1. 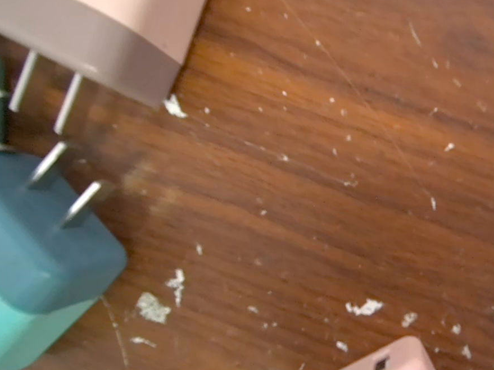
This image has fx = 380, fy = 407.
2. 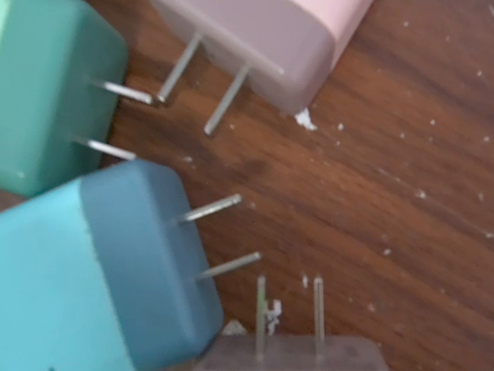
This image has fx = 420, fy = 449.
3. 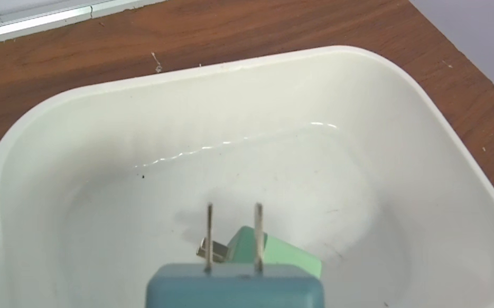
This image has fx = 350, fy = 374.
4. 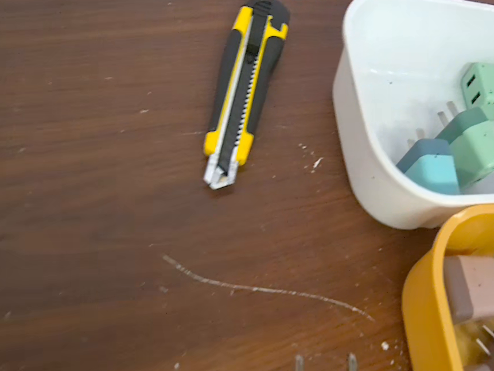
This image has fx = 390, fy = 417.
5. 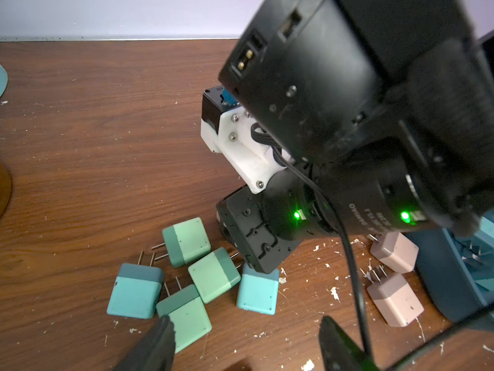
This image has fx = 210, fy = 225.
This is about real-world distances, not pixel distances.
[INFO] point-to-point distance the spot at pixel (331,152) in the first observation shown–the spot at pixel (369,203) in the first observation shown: 19mm
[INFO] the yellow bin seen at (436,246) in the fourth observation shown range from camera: 197mm
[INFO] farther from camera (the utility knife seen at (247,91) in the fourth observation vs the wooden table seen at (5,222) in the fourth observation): The utility knife
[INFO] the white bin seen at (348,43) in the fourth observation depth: 257mm
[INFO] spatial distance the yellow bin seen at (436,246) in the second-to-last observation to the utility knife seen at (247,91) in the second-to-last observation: 170mm
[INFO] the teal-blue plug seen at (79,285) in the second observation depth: 93mm
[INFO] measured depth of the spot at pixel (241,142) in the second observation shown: 120mm
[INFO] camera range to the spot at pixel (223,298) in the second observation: 115mm
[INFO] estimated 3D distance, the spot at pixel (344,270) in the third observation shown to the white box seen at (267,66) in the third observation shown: 127mm
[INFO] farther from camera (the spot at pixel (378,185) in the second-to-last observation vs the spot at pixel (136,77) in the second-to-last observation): The spot at pixel (136,77) in the second-to-last observation
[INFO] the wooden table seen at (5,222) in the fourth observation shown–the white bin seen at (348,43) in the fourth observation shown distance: 229mm
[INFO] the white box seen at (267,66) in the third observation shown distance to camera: 209mm
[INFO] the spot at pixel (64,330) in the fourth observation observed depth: 225mm
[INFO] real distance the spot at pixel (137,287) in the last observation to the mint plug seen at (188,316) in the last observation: 56mm
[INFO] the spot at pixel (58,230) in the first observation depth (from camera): 123mm
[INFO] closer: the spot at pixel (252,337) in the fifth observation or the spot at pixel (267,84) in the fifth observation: The spot at pixel (267,84) in the fifth observation
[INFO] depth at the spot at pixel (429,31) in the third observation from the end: 396mm
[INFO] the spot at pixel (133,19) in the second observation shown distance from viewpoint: 127mm
